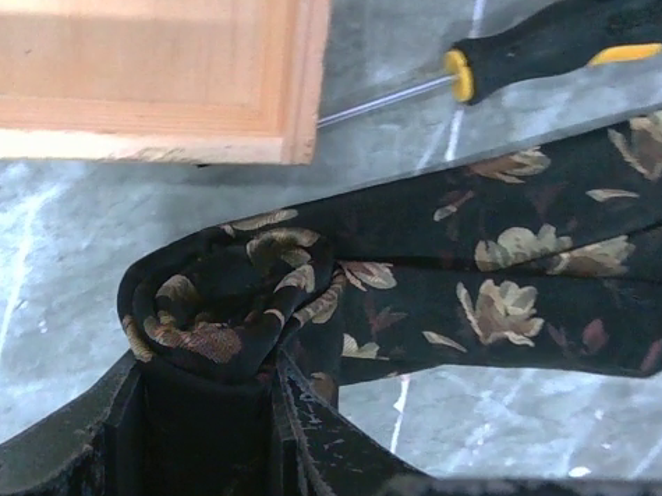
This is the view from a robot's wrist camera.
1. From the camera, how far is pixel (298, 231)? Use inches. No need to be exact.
7
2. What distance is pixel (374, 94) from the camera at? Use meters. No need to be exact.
0.18
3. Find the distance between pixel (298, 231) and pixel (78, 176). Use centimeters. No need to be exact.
7
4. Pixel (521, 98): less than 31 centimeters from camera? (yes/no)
yes
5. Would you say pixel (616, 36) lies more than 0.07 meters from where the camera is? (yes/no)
yes
